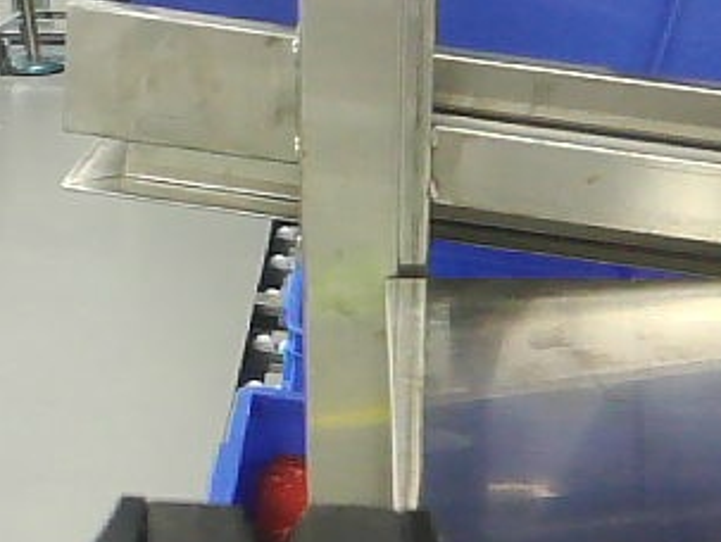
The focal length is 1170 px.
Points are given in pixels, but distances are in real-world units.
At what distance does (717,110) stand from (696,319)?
0.146m

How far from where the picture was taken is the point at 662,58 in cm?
71.2

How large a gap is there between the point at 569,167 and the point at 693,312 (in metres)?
0.096

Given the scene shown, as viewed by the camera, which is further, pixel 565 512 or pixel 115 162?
pixel 115 162

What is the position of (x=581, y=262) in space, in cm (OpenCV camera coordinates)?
(12.1, -0.4, 66.6)

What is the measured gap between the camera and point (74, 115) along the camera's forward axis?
0.626 m

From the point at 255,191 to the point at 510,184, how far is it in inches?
5.20

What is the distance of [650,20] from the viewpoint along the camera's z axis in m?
0.706

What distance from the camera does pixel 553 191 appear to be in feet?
1.991

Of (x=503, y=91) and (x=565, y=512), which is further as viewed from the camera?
(x=503, y=91)

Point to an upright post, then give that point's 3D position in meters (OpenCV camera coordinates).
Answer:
(365, 141), at (0.002, -0.057, 0.518)

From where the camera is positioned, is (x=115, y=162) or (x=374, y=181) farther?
(x=115, y=162)

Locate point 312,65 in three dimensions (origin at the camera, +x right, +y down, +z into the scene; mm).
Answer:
(-22, -92, 529)

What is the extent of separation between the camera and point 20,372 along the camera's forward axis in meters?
2.162

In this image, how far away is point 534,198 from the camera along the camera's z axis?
60.9 centimetres

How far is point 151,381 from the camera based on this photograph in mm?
2208

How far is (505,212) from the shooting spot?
2.014 ft

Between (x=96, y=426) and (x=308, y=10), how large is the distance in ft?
5.209
